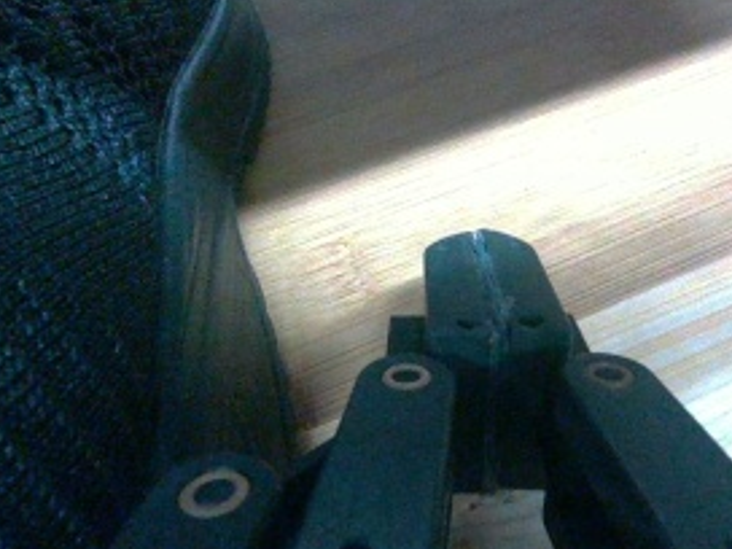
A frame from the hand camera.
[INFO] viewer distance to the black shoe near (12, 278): 59 mm
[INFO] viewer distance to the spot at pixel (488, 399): 76 mm
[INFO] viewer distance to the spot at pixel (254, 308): 114 mm
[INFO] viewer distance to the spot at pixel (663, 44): 150 mm
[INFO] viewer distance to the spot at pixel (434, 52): 162 mm
